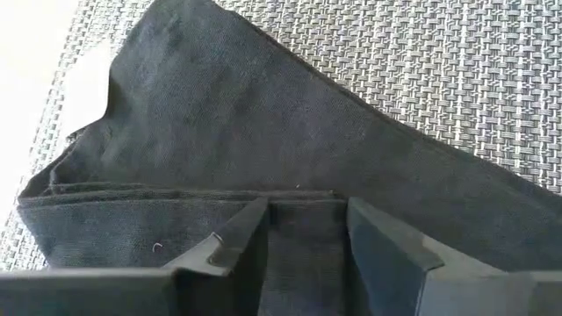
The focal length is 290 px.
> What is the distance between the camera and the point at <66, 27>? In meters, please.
Around 0.155 meters.
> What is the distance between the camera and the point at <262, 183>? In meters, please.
Around 0.115 meters.
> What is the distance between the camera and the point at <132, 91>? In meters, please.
Around 0.133 meters.
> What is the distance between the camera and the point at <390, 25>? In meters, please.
Around 0.124 meters.
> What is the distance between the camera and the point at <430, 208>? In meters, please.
Around 0.104 meters.
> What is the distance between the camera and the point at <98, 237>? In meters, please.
Around 0.118 meters.
